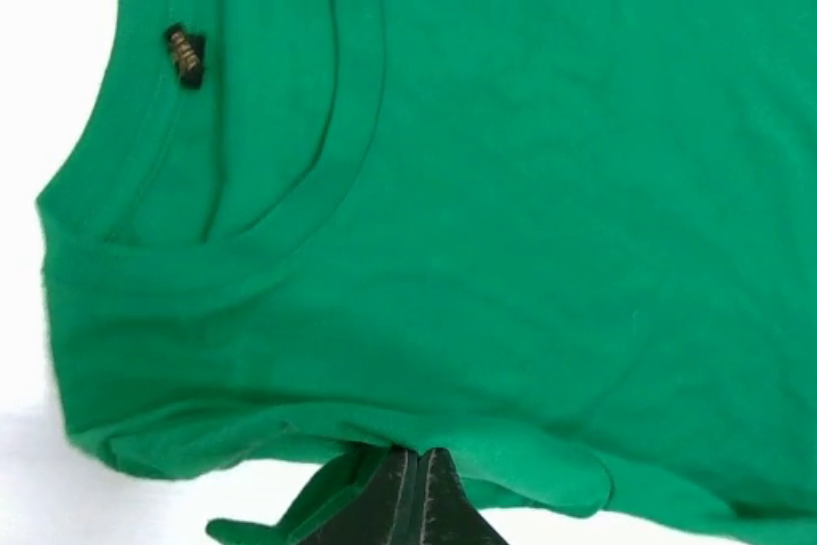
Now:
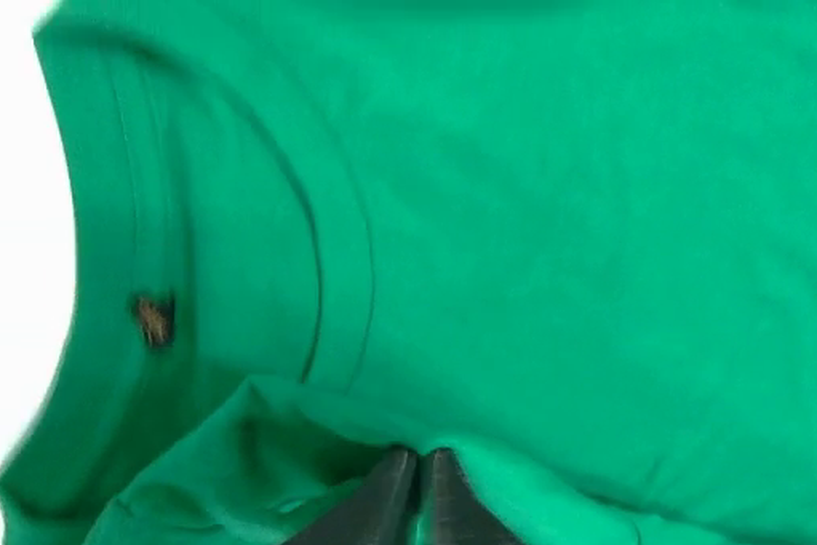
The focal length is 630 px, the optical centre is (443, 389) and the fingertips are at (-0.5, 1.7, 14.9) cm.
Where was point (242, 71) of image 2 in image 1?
out of view
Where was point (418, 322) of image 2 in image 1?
[425, 108]
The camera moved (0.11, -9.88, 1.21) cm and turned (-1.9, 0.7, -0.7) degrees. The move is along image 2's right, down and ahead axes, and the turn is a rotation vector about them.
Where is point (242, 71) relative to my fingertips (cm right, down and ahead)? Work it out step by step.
Same point in image 1: out of view, so can't triangulate
Estimated depth ~ 18.1 cm
Right of the camera ~ -5.9 cm
Down from the camera ~ -9.3 cm
From the fingertips = (right, down, depth) - fingertips = (-5.9, -9.3, 18.1) - (-0.5, 1.7, 14.9) = (-5.4, -11.0, 3.2) cm
Between the fingers? no
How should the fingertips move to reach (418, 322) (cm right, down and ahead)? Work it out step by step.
Same point in image 1: (425, 108)
Lens distortion: small
Without the rotation = (425, 108) rotated by (1.9, -0.7, 0.7) degrees = (421, 82)
Parallax in y = 82 - 322 = -240 px
Pixels from centre = 82 - 389 = -307 px
Depth = (focal length * move down - pixels from centre * move ahead) / parallax = (630 * (-9.88) - (-307) * 1.21) / (-240) = (-6224.4 - (-371.47)) / (-240) = -5852.93 / (-240) = 24.4 cm
Right of the camera = (x - centre x) * depth / focal length = (418 - 443) * 24.4 / 630 = -1.0 cm
Down from the camera = (y - centre y) * depth / focal length = (322 - 389) * 24.4 / 630 = -2.6 cm
From the fingertips = (right, down, depth) - fingertips = (-1.0, -2.6, 24.4) - (-0.5, 1.7, 14.9) = (-0.5, -4.3, 9.5) cm
Between the fingers? no
